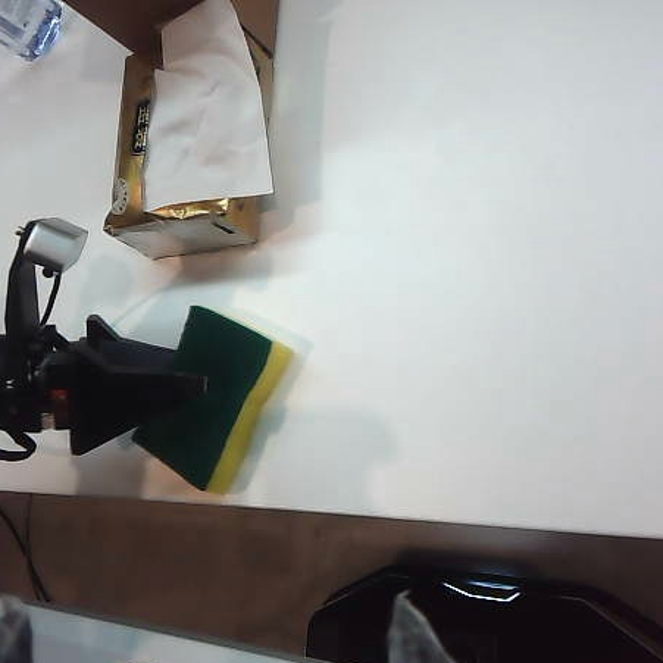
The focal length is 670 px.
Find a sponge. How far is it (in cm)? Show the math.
Pixel: (203, 440)
Edge pixels: (176, 471), (244, 327)
Apparent span = sqrt((244 - 176)^2 + (471 - 327)^2) = 159 px
True span ≈ 10.1 cm
Distance from the camera = focal length * true span / apparent span = 670 * 10.1 / 159 = 42.6 cm
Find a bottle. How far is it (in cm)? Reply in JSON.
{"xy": [24, 25], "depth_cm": 61.8}
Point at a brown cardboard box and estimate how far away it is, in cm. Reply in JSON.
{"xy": [181, 228], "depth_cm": 44.6}
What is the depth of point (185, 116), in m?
0.432
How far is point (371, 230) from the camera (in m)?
0.415
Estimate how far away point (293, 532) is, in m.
1.270
